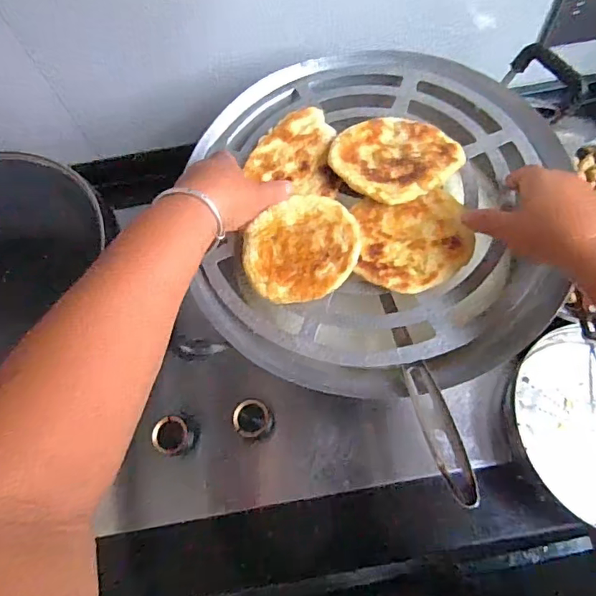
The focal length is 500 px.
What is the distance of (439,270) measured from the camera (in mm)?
426

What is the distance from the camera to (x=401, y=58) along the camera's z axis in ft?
1.71

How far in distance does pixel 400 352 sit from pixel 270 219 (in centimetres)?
16.4

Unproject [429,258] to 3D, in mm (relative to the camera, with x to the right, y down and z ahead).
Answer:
(117, -37, 433)

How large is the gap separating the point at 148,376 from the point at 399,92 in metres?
0.39

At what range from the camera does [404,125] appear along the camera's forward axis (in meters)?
0.48

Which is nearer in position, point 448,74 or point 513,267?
point 513,267

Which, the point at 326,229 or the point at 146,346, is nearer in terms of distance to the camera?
the point at 146,346

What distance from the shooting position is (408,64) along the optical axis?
1.702ft

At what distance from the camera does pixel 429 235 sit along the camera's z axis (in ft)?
1.45

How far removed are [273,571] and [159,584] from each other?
12.6 cm

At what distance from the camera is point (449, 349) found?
0.41 meters

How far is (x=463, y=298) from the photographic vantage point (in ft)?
1.40

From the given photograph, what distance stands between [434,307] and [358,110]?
0.23 metres

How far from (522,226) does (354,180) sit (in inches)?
5.77

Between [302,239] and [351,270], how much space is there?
0.167 ft

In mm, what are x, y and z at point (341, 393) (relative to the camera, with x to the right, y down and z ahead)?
(37, 77, 422)

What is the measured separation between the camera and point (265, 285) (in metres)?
0.43

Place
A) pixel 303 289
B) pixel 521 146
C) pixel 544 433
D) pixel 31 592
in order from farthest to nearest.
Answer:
pixel 544 433 > pixel 521 146 > pixel 303 289 > pixel 31 592

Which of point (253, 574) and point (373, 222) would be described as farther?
point (253, 574)

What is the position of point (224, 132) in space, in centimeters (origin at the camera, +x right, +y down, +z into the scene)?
(-7.8, -18.0, 51.7)

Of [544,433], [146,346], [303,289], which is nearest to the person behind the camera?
[146,346]

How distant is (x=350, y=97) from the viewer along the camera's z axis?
0.52 meters
